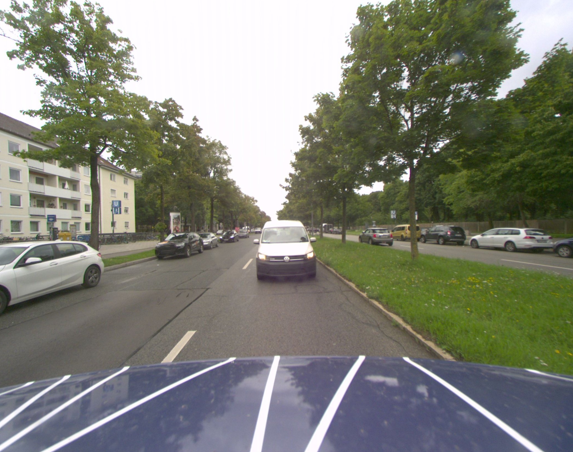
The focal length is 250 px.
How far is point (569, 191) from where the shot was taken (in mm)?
21574

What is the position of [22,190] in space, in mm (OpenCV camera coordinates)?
(-30523, -4092, 27971)

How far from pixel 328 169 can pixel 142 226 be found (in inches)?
2776

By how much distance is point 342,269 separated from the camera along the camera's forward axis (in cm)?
810

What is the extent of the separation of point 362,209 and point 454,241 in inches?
2003

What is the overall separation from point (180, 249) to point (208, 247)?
6.03m

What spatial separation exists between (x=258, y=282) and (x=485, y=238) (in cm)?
1719

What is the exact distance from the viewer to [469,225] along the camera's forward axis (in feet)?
151

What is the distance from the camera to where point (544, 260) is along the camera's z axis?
1188 centimetres

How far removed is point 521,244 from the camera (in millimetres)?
14835

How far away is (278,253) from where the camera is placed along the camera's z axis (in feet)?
23.1

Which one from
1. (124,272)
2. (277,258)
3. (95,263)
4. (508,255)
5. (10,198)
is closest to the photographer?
(277,258)

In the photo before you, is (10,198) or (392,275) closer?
(392,275)

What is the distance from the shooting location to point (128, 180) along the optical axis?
49.8m

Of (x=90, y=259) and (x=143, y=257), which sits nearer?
(x=90, y=259)

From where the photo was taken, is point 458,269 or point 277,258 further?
point 458,269

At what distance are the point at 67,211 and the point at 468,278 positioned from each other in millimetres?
44988

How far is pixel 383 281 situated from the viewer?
21.2ft

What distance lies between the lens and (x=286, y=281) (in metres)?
7.54

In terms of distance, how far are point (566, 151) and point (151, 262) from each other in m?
27.4

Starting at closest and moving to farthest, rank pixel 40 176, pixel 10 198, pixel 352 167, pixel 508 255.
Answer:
pixel 352 167
pixel 508 255
pixel 10 198
pixel 40 176

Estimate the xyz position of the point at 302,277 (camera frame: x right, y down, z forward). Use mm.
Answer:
(403, 1417, 6849)

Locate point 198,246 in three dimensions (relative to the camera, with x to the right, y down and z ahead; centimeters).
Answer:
(-593, 140, 1650)
